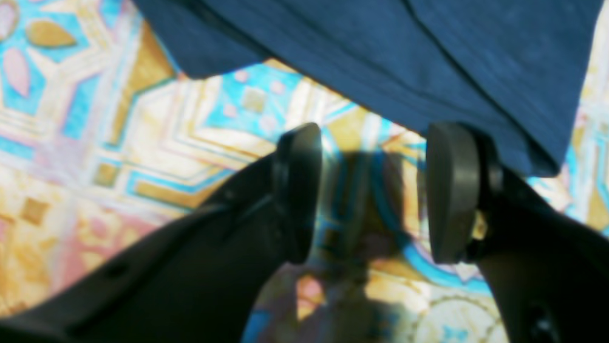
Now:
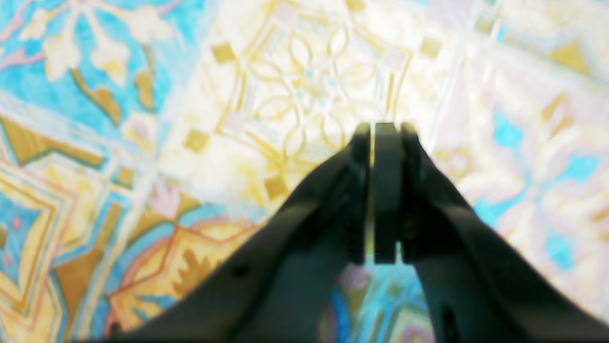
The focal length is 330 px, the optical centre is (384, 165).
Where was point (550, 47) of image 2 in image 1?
[188, 181]
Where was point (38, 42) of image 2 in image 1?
out of view
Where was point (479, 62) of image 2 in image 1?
[86, 213]
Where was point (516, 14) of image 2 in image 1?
[139, 144]
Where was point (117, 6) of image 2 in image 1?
out of view
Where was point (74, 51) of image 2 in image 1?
out of view
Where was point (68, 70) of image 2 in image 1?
out of view
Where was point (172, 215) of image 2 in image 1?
out of view
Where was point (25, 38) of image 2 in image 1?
out of view
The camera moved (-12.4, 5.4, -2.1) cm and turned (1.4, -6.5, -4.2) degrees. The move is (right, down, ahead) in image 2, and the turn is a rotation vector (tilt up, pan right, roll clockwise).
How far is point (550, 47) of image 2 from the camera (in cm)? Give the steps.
Match in image 1: (188, 181)
Lens distortion: small
Corrected for the turn = (188, 181) rotated by (-1.4, 6.5, 4.2) degrees = (235, 176)
Shift in x = 235 - 550 = -315 px
Pixels from centre = 235 - 384 = -149 px
Depth = (focal length * move right - pixels from centre * move ahead) / shift = (330 * (-12.4) - (-149) * (-2.1)) / (-315) = (-4092 - 312.9) / (-315) = -4404.9 / (-315) = 14.0 cm
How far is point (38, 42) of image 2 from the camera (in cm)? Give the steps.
Match in image 1: out of view, so can't triangulate
Depth ~ 12.2 cm
